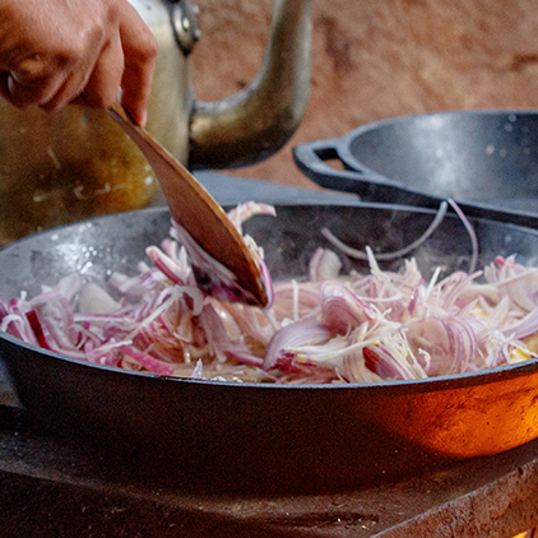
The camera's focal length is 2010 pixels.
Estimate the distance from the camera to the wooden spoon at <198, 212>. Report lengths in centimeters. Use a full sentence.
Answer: From where the picture was taken, the wooden spoon at <198, 212> is about 103.4cm away.
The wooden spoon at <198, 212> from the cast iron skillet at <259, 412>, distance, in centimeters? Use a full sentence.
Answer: A string stretched from the wooden spoon at <198, 212> to the cast iron skillet at <259, 412> would measure 16.0cm.
